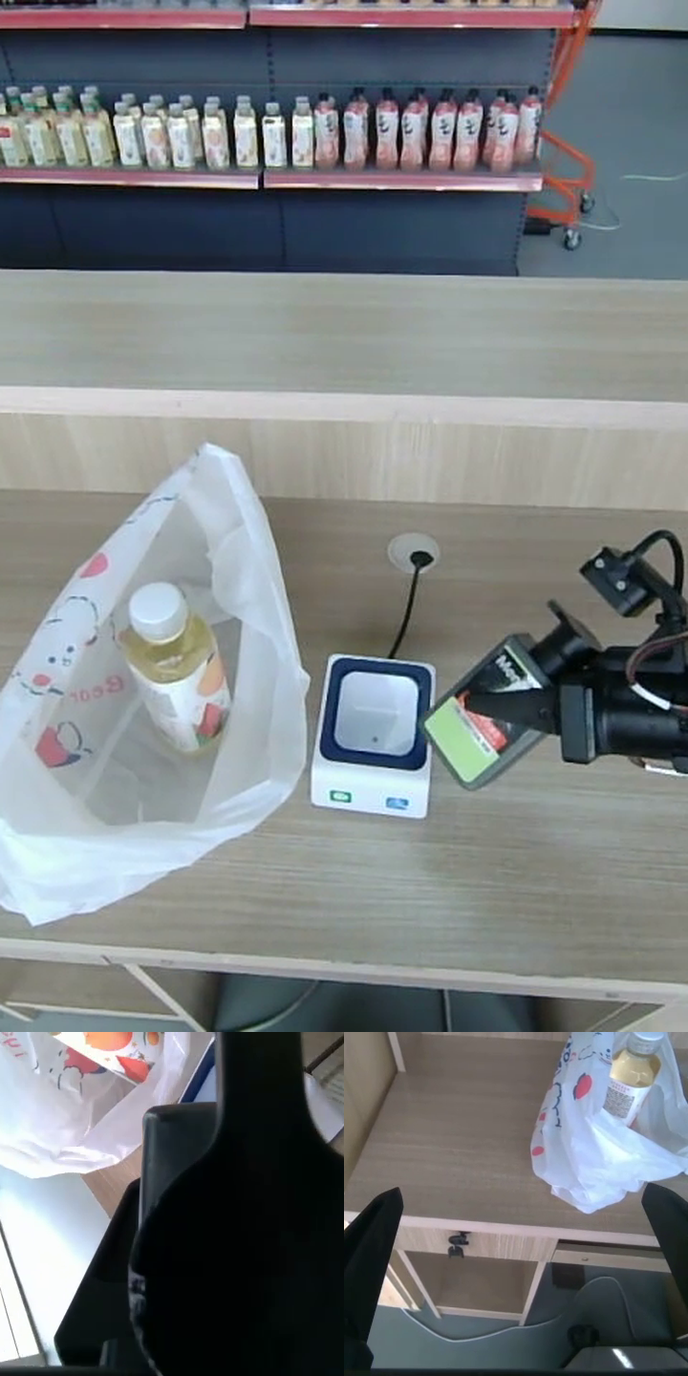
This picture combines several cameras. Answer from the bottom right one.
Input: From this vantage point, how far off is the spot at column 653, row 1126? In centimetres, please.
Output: 47.8 cm
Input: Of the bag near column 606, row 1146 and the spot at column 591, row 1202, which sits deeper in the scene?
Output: The spot at column 591, row 1202
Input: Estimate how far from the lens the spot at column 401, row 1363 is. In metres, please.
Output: 0.918 m
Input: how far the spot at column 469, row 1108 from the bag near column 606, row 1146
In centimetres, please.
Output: 29.4 cm
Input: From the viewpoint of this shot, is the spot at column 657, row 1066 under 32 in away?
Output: Yes
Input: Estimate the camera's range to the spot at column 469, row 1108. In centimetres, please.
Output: 53.2 cm
